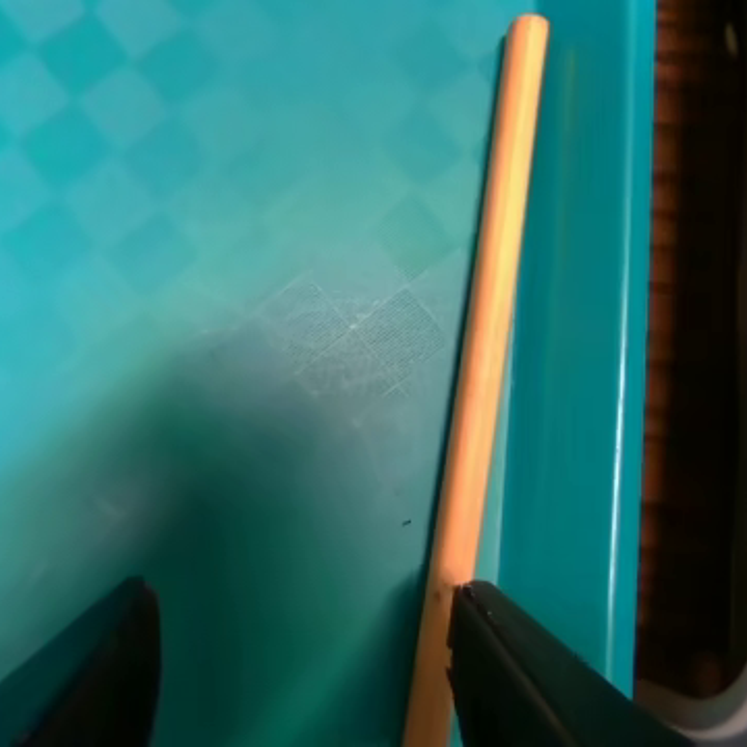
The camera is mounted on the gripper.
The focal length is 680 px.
claw tip to the thin wooden chopstick at (480, 374) distance: 49 millimeters
